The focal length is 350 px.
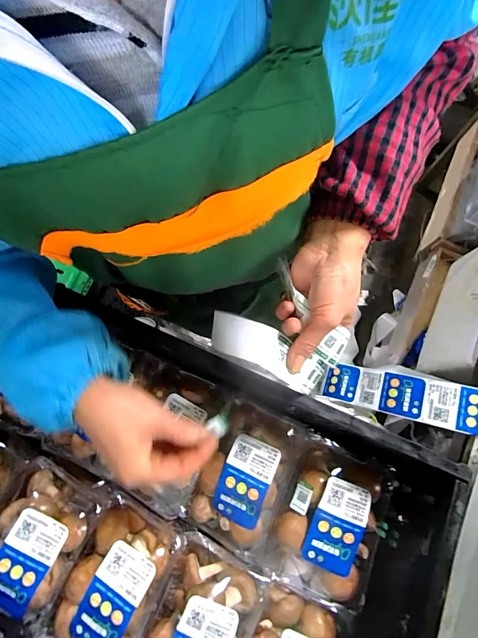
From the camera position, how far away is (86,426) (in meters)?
0.282

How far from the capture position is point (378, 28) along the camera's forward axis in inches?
6.64

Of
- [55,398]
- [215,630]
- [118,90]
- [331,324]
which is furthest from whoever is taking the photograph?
[215,630]

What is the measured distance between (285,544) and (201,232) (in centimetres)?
38.8

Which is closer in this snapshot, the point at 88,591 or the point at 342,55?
the point at 342,55

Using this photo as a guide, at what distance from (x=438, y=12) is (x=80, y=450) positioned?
538mm

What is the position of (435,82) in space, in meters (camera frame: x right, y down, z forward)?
(0.170, -0.203, 0.298)

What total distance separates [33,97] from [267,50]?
10.7 cm

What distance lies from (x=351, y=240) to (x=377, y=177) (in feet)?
0.182

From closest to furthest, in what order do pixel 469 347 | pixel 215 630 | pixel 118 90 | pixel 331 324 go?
pixel 118 90
pixel 331 324
pixel 215 630
pixel 469 347

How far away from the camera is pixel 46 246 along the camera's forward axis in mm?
254

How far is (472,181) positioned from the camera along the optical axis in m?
0.846

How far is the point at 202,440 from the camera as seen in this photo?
327 mm

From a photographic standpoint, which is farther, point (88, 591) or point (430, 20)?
point (88, 591)

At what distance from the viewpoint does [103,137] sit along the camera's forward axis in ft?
0.571

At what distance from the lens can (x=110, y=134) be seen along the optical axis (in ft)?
0.567

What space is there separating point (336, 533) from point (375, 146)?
1.361 ft

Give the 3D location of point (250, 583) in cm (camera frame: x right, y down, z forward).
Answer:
(1.4, 31.6, 41.4)

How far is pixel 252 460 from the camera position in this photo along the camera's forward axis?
42.4 centimetres

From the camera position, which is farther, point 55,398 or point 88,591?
point 88,591

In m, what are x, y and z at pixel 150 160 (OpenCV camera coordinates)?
(-0.048, -0.086, 0.188)

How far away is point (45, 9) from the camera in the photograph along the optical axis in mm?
129

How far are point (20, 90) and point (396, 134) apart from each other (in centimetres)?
26.9
